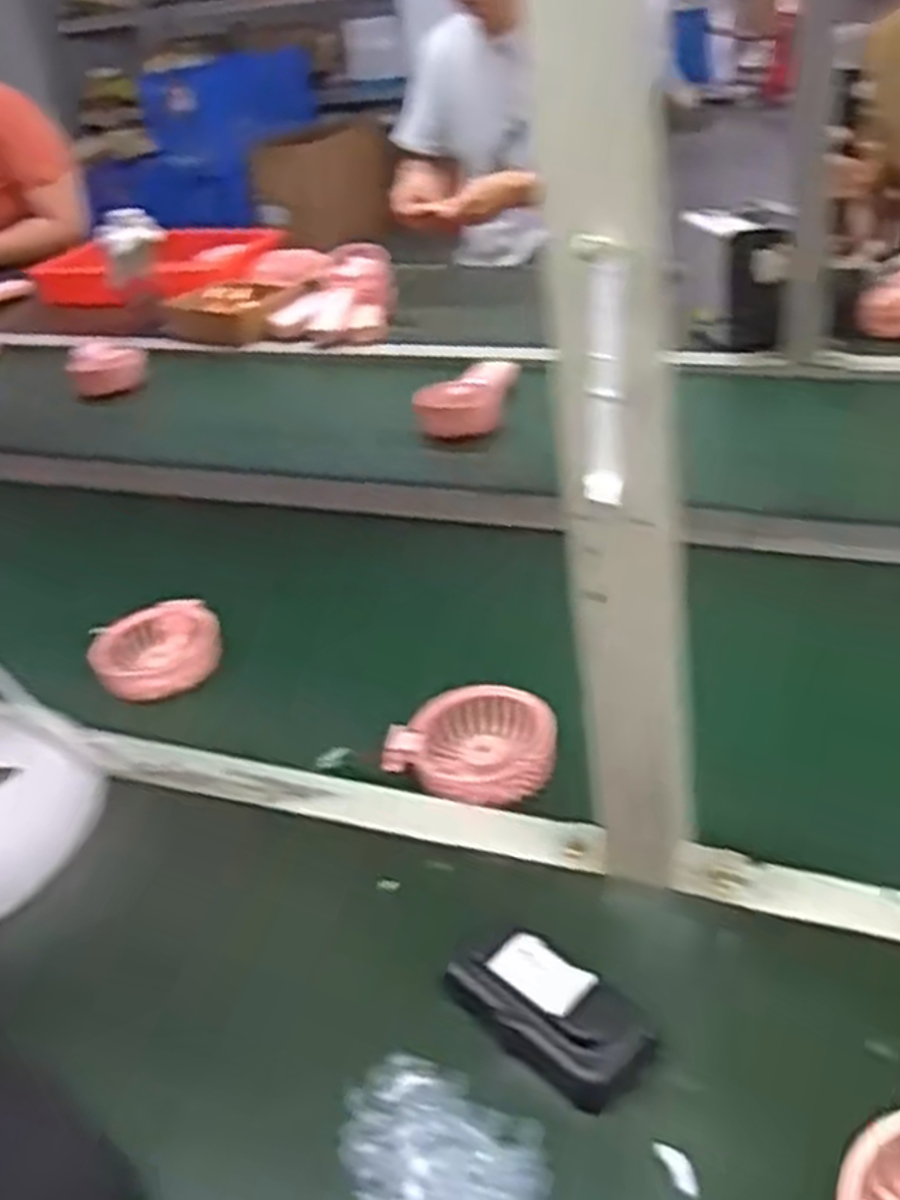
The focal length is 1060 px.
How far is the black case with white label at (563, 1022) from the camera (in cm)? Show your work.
Opposite edges: (462, 954), (630, 1088)
True size ≈ 10.2 cm
Size in the image = √((630 − 462)² + (1088 − 954)²) = 215 px
Distance from the camera = focal length × true size / size in the image = 1060 × 10.2 / 215 = 50.3 cm
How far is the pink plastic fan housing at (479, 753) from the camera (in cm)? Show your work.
Opposite edges: (383, 745), (557, 745)
True size ≈ 11.5 cm
Size in the image = 557 − 383 = 174 px
Distance from the camera = focal length × true size / size in the image = 1060 × 11.5 / 174 = 70.1 cm
